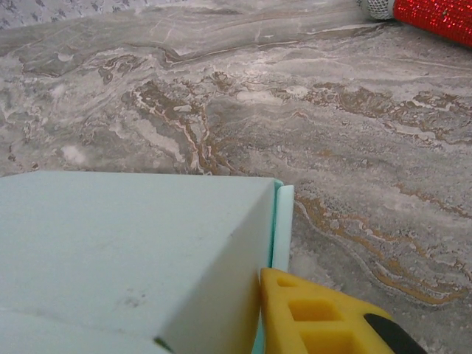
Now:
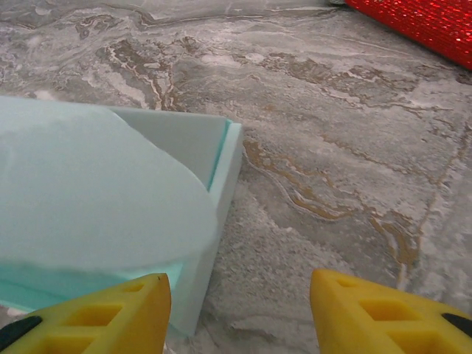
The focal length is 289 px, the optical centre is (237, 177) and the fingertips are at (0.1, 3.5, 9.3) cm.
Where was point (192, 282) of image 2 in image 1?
out of view
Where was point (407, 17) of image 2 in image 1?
out of view
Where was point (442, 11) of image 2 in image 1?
out of view
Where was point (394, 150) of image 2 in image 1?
out of view
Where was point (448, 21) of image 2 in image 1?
out of view
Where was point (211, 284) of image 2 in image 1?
out of view
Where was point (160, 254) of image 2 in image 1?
out of view
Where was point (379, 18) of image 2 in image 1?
[438, 30]
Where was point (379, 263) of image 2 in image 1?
out of view
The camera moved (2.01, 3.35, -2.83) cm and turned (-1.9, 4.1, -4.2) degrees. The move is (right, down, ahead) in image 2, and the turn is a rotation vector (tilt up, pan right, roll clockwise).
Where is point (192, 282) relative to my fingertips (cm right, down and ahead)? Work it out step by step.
Match in image 1: out of view, so can't triangulate
Depth ≈ 12.8 cm
Right of the camera = (x - centre x) * depth / focal length = (192 - 237) * 12.8 / 289 = -2.0 cm
Down from the camera = (y - centre y) * depth / focal length = (282 - 177) * 12.8 / 289 = 4.7 cm
Offset = (right, down, depth) - fingertips = (-2.0, 4.7, 12.8) - (0.1, 3.5, 9.3) = (-2.1, 1.2, 3.5) cm
Would closing now pinch that exact spot? no
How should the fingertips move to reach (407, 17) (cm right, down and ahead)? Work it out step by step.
Match in image 1: out of view, so can't triangulate
Depth ≈ 22.1 cm
Right of the camera ≈ 13.2 cm
Down from the camera ≈ -12.4 cm
Offset = (right, down, depth) - fingertips = (13.2, -12.4, 22.1) - (0.1, 3.5, 9.3) = (13.1, -15.9, 12.8) cm
Would closing now pinch that exact spot? no
